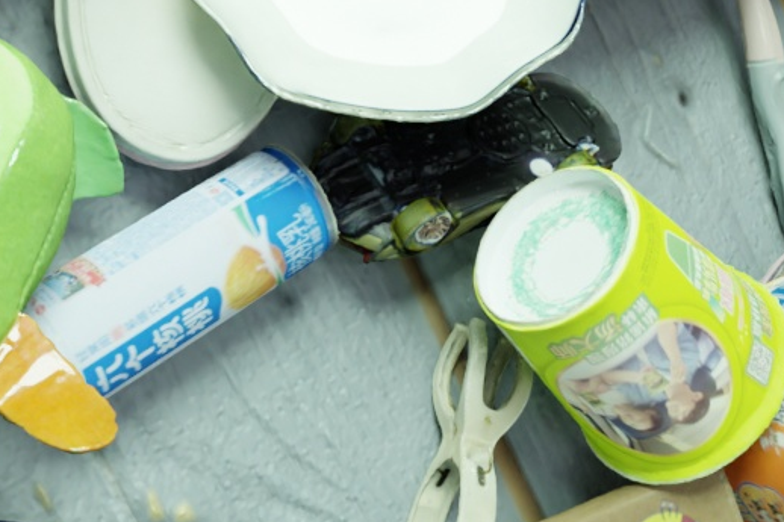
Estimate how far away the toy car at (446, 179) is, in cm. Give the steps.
Edge pixels: (326, 197), (618, 130)
True size ≈ 13.7 cm
Size in pixels = √((618 − 326)² + (197 − 130)²) = 300 px
Focal length ≈ 1390 px
Depth = focal length × true size ÷ size in pixels = 1390 × 13.7 ÷ 300 = 63.5 cm
